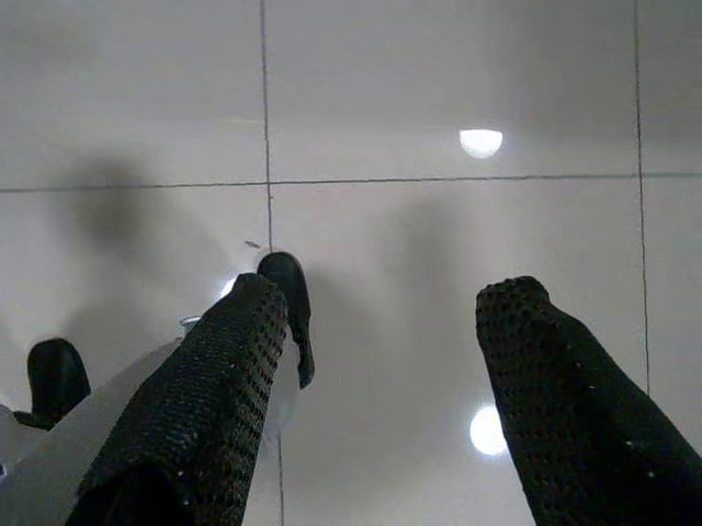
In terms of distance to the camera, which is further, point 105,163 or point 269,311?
point 105,163

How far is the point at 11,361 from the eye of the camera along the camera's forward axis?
582 mm

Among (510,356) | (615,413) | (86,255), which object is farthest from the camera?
(86,255)

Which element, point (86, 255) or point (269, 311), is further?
point (86, 255)

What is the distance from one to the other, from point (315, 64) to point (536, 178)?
13.90 inches

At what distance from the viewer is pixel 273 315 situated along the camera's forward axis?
89 millimetres

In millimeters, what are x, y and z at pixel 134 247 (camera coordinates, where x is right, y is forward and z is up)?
(-286, 588, 12)

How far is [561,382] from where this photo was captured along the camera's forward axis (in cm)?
6.6

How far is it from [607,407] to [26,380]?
720 millimetres

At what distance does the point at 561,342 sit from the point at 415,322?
1.796ft

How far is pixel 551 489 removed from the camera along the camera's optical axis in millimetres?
67

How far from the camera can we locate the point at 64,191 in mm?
586

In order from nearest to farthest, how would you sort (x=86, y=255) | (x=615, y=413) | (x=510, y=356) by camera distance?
(x=615, y=413), (x=510, y=356), (x=86, y=255)

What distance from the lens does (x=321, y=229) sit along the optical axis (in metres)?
0.604

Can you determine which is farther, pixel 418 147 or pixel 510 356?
pixel 418 147

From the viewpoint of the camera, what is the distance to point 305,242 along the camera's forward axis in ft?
1.977

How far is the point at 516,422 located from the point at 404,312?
20.97 inches

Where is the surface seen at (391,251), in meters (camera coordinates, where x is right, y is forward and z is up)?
(0.059, 0.609, 0.007)

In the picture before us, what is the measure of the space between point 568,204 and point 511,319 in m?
0.630

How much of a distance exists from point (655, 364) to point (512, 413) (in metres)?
0.715

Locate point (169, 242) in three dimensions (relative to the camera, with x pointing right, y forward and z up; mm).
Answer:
(-240, 590, 18)

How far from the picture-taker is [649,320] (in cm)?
64.5

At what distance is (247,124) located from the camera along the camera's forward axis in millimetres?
599
